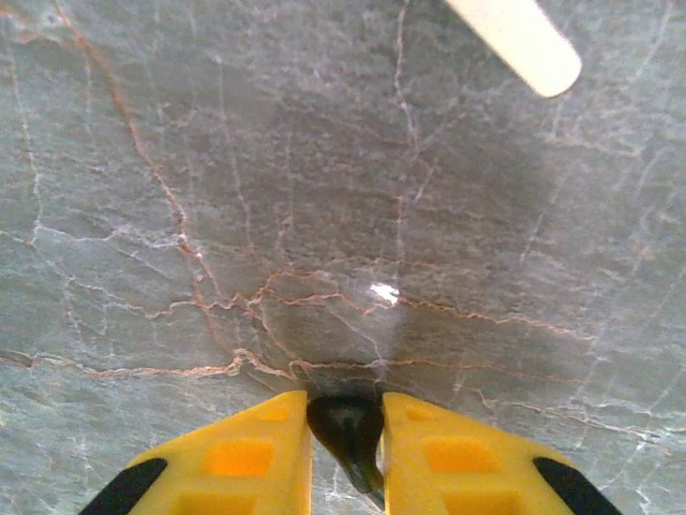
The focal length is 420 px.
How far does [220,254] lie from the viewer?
0.250ft

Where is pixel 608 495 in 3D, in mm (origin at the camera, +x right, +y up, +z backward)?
(62, -58, -99)

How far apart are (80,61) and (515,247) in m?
0.072

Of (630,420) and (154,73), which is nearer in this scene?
(154,73)

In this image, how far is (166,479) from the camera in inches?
2.30

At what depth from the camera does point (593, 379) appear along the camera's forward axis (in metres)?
0.081

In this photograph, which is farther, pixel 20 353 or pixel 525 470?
pixel 20 353

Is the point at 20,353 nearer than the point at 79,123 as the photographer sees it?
No

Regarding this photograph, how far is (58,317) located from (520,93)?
99 mm

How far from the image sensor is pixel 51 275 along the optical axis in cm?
8.4

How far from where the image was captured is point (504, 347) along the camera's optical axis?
7.9 centimetres

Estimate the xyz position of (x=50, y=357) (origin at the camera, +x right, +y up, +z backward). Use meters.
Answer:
(-0.070, -0.025, -0.098)

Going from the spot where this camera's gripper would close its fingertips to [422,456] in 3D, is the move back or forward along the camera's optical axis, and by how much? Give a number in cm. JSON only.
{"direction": "back", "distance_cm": 2.9}

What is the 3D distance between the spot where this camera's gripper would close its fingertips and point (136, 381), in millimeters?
51

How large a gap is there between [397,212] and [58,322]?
0.079 meters

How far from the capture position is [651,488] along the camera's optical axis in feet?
0.314

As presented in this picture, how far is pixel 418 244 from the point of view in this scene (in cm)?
7.0

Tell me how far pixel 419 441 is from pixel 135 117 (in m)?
0.069

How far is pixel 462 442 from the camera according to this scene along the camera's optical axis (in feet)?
0.231

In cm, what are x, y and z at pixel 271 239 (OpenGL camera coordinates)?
(-1.3, 0.2, -7.3)

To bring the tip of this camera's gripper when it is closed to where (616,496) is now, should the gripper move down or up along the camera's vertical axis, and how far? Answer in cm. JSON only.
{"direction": "down", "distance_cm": 2.3}

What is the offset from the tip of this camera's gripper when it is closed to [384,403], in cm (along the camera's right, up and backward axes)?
(0.7, 0.5, 0.9)

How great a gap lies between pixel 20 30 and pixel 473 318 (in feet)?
0.276

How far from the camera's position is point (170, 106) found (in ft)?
0.206
